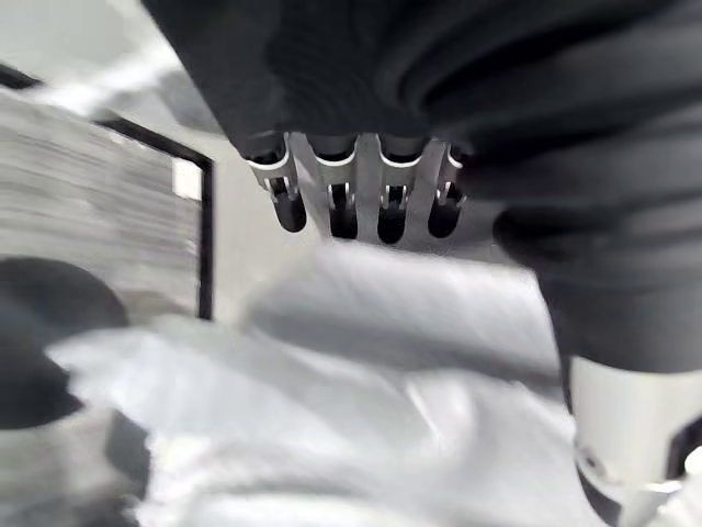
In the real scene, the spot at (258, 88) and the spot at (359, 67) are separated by 0.02 meters, point to point.
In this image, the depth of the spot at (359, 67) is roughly 0.06 meters.
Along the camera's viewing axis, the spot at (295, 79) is 0.07 meters out.
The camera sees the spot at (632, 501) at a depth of 0.12 meters.
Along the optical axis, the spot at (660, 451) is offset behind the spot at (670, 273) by 0.04 meters.
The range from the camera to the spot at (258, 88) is 0.07 meters.
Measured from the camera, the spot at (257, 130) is 0.09 meters away.
